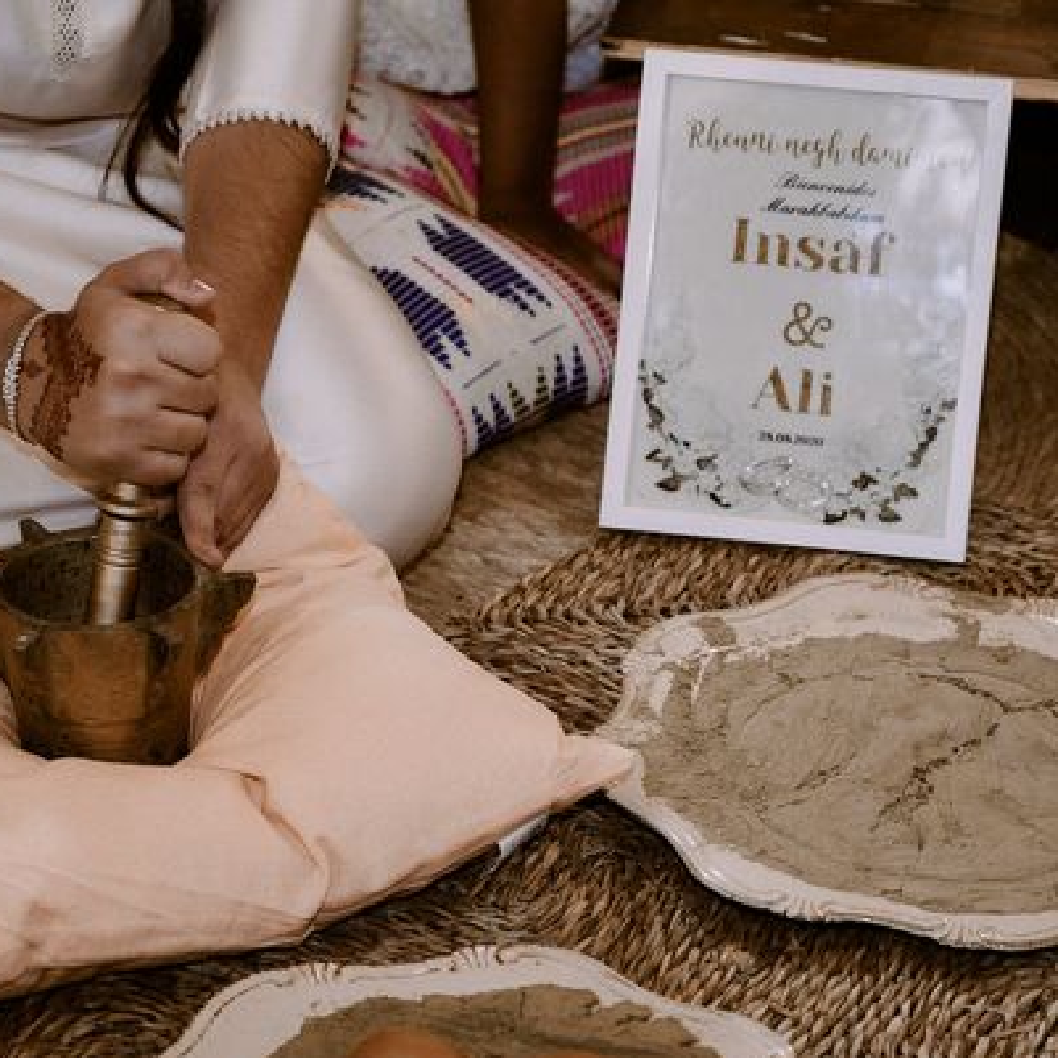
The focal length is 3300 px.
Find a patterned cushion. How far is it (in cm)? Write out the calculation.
Pixel: (478, 270)
Edges: (402, 88), (563, 410)
Span in the image = sqrt((563 - 402)^2 + (410 - 88)^2) = 360 px
True span ≈ 24.5 cm
Depth = focal length * true span / span in the image = 3300 * 24.5 / 360 = 224.6 cm
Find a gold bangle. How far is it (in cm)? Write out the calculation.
Pixel: (14, 373)
Edges: (11, 434), (35, 312)
Span in the image = sqrt((35 - 11)^2 + (434 - 312)^2) = 124 px
True span ≈ 6.5 cm
Depth = focal length * true span / span in the image = 3300 * 6.5 / 124 = 173.0 cm
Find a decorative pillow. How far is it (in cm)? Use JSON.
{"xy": [96, 840], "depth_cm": 160.2}
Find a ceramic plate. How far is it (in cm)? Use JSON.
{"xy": [932, 758], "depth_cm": 179.7}
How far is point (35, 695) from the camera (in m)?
1.686
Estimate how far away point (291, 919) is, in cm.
163.3
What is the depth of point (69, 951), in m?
1.597
